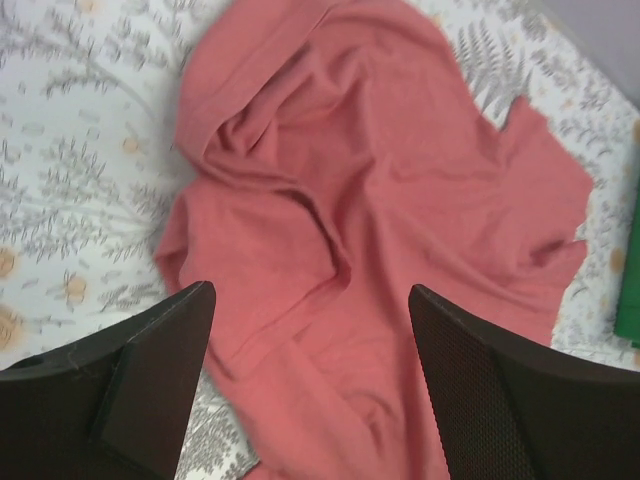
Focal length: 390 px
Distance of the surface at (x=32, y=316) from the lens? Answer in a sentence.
The range from the camera to the surface at (x=32, y=316) is 0.237 m.
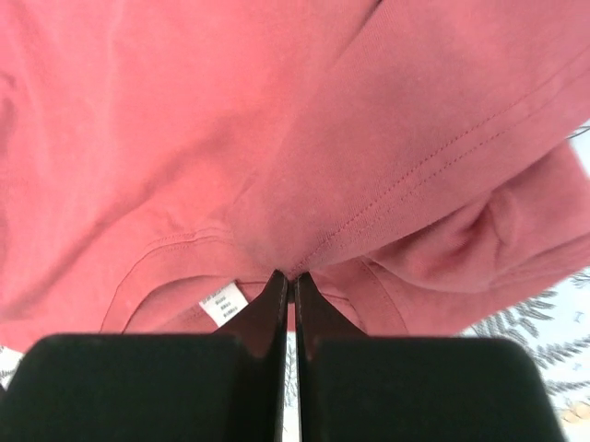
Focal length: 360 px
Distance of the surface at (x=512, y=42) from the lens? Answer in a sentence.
The range from the camera to the surface at (x=512, y=42) is 0.115 m.
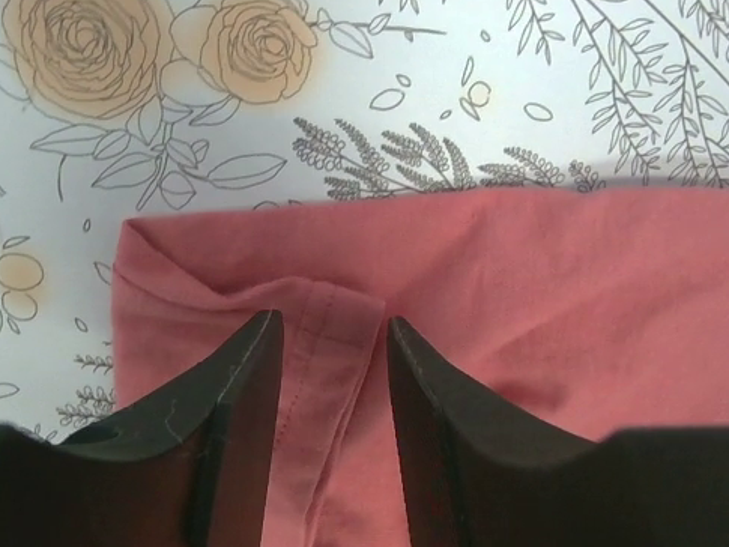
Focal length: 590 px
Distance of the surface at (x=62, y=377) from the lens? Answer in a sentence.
The range from the camera to the surface at (x=62, y=377) is 0.167 m.
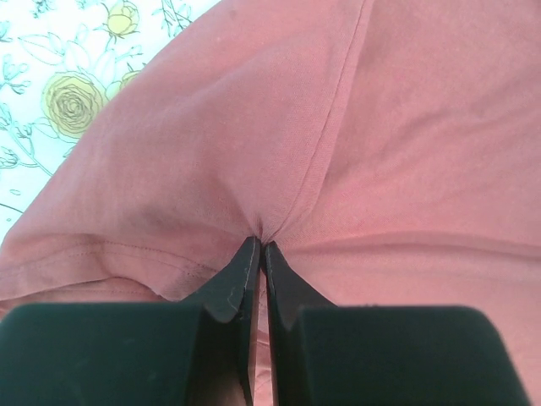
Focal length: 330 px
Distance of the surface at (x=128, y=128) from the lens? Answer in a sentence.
The range from the camera to the surface at (x=128, y=128) is 0.170 m.
